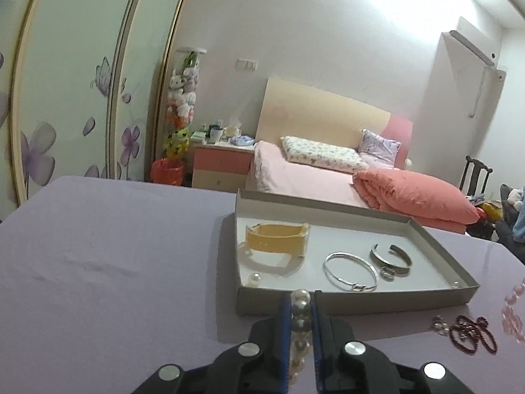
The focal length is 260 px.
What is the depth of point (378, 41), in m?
1.80
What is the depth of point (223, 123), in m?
1.97
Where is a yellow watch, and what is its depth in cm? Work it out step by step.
Pixel: (277, 237)
Edge pixels: (246, 232), (307, 241)
Span in the image = √((307 − 246)² + (241 − 232)²) = 62 px
Physical span ≈ 7.1 cm
Distance = focal length × physical span ÷ span in the image = 260 × 7.1 ÷ 62 = 29.8 cm
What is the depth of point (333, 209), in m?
0.42
